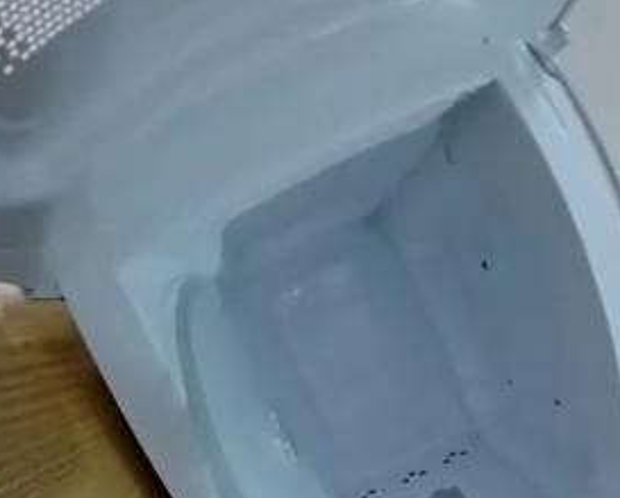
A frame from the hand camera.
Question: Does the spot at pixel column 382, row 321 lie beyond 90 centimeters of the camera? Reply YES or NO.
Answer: NO

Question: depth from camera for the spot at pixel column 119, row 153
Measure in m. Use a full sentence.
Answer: From the lens, the spot at pixel column 119, row 153 is about 0.088 meters away.

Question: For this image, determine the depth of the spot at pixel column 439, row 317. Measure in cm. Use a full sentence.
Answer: The spot at pixel column 439, row 317 sits 34.9 centimeters from the camera.

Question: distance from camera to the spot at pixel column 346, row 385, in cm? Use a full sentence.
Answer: From the viewpoint of this photo, the spot at pixel column 346, row 385 is 36.4 centimeters away.

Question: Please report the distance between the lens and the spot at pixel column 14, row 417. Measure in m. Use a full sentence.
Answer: The spot at pixel column 14, row 417 sits 0.081 meters from the camera.

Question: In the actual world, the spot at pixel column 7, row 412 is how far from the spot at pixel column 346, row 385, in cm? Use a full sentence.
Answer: The estimated distance from the spot at pixel column 346, row 385 to the spot at pixel column 7, row 412 is 33.5 centimeters.

